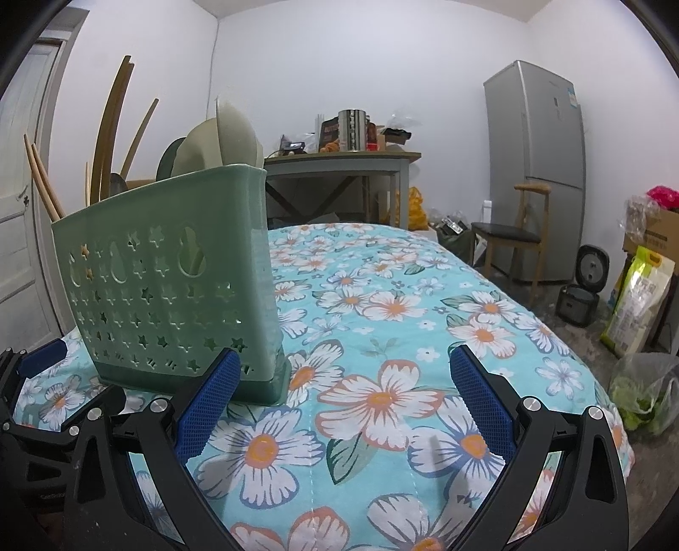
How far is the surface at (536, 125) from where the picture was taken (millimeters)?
That's 1130 mm.

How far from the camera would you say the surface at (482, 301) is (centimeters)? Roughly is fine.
About 26 cm.

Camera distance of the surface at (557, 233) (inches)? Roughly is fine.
Around 52 in.

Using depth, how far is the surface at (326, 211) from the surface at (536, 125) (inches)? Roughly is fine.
Somewhere around 63 in.

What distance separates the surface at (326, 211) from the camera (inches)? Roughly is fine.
Close to 70 in.

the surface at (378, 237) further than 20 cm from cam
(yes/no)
yes

